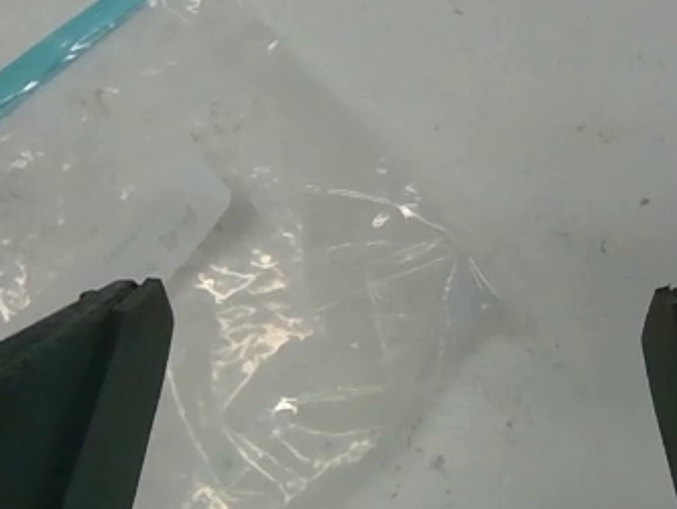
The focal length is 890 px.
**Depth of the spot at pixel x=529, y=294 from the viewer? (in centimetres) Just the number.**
39.5

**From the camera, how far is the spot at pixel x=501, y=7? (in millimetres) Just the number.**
431

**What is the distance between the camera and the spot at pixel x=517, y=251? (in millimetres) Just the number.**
401

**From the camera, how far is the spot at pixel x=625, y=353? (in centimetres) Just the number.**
38.4

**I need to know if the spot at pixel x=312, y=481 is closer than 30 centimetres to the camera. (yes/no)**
No.

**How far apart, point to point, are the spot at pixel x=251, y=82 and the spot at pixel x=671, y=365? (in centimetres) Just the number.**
33.6

